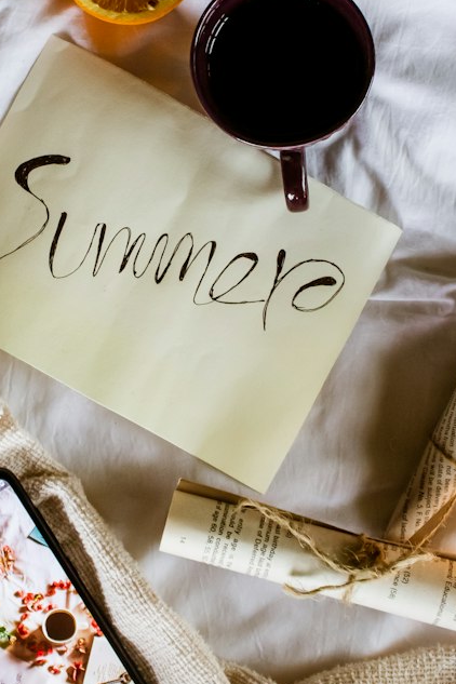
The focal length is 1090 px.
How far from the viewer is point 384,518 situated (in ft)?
2.69

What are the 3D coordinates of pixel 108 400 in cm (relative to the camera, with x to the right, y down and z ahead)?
(-8, 4, 78)

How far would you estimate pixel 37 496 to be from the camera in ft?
2.56

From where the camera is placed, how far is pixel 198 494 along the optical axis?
781mm

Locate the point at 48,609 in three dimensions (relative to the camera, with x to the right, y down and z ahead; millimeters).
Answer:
(-124, 181, 780)

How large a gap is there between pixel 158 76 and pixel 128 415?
244 mm

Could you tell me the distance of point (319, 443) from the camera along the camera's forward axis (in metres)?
0.80

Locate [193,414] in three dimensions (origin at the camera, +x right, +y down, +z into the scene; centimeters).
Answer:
(-2, 5, 79)

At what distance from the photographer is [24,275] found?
77 cm

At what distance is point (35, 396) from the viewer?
2.59 ft

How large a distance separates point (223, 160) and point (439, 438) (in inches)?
9.7

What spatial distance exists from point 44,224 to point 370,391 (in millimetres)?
263

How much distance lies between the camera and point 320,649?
0.82 m

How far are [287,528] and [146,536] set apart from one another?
0.10 metres

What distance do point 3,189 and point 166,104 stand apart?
0.43 feet

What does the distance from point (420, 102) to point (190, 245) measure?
194 mm

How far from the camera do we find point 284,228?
78 cm

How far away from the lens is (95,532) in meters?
0.78
